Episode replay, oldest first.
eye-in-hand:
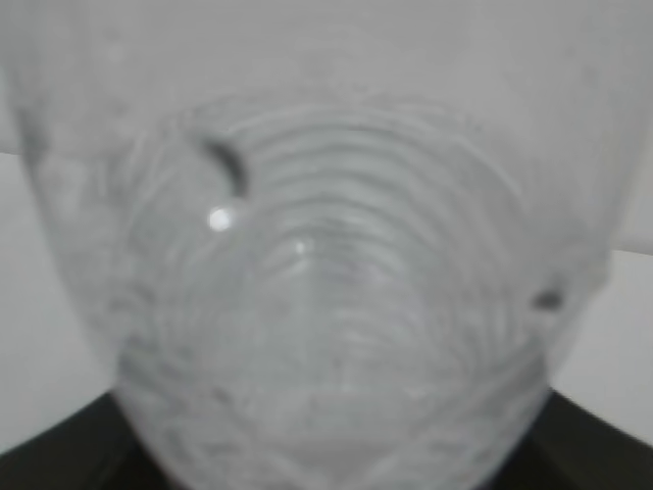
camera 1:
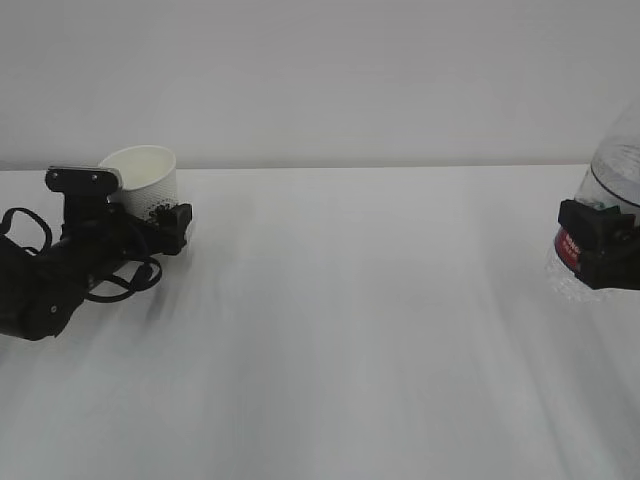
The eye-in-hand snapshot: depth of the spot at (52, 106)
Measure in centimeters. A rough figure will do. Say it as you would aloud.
Forty-eight centimetres
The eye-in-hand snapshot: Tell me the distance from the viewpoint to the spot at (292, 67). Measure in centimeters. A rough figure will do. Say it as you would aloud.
Forty-two centimetres
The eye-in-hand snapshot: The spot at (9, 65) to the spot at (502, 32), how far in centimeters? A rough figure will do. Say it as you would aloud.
Forty-three centimetres
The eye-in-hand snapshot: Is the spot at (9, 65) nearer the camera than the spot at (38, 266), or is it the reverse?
The spot at (38, 266)
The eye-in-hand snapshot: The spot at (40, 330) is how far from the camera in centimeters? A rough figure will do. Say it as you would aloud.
Thirty-four centimetres
